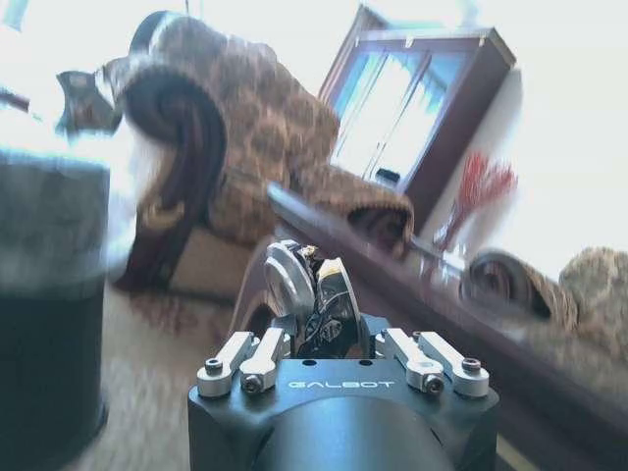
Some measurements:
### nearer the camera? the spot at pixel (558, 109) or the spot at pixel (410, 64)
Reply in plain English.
I'd say the spot at pixel (558, 109).

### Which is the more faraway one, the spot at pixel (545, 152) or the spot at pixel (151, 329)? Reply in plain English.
The spot at pixel (545, 152) is the more distant one.

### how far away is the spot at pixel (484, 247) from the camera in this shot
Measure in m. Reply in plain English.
2.62 m or so.

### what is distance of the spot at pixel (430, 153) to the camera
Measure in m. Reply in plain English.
2.84 m, roughly.

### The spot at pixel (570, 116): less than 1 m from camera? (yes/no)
no

